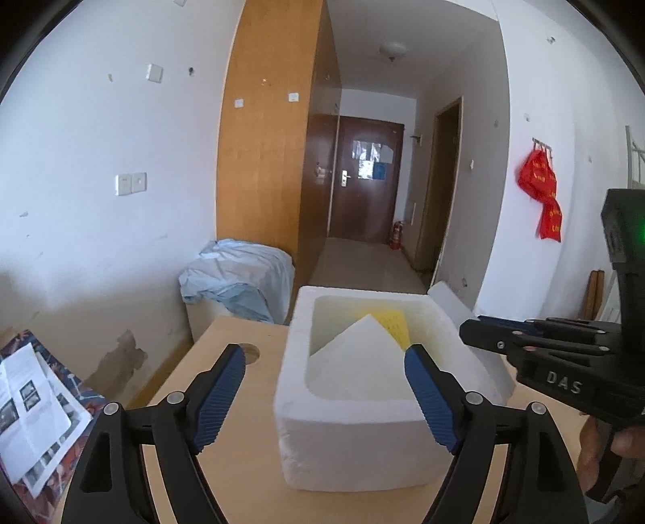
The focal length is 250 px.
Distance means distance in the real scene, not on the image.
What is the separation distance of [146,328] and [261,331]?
0.90 m

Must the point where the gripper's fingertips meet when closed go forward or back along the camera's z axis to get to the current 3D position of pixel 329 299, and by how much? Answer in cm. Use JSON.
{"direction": "forward", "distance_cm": 14.5}

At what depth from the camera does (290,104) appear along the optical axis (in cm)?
121.6

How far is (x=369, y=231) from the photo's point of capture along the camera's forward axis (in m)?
3.98

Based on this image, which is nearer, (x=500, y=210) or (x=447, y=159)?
(x=500, y=210)

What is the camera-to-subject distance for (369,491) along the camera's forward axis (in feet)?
0.65

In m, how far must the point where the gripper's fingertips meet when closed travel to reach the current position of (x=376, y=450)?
0.10

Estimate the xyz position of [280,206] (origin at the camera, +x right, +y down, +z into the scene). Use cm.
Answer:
(-27.2, -46.5, 149.1)

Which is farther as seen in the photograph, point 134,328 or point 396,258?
point 396,258

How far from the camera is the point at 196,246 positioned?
1.36 meters

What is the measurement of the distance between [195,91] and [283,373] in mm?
1507

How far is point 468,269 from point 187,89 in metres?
2.18

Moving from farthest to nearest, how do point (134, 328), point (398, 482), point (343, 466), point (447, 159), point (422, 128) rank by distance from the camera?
point (422, 128), point (447, 159), point (134, 328), point (398, 482), point (343, 466)

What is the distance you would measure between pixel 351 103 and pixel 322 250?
242.4cm

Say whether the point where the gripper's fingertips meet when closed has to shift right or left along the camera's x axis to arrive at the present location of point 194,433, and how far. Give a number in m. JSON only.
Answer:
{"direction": "left", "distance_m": 0.041}

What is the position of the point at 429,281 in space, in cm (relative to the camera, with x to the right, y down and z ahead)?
(119.4, 0.7, 264.4)

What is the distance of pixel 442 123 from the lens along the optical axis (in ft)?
7.03

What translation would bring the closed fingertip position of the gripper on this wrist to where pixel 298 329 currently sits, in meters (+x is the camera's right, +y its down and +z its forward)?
(-0.022, 0.008, 0.083)

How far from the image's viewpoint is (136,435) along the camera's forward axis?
5.5 cm

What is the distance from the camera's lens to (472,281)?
5.142ft

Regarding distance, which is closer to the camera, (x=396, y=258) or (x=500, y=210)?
(x=500, y=210)

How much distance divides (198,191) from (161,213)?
1.150 ft

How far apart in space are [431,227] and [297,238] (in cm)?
187.9

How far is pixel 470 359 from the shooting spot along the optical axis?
0.19 m

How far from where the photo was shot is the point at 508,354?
0.11 meters

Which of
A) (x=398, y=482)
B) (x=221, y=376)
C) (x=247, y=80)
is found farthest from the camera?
(x=247, y=80)

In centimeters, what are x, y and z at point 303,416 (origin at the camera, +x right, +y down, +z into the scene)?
(-1.2, 8.2, 13.3)
